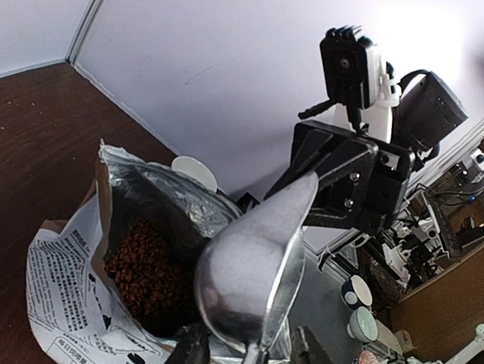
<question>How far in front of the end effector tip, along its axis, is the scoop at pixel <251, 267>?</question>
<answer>0.4 inches</answer>
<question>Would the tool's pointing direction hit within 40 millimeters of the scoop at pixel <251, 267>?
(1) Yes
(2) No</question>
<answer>1</answer>
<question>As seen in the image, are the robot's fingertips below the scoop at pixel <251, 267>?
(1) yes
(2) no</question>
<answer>1</answer>
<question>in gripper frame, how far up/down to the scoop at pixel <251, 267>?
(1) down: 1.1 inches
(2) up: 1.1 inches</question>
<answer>2</answer>
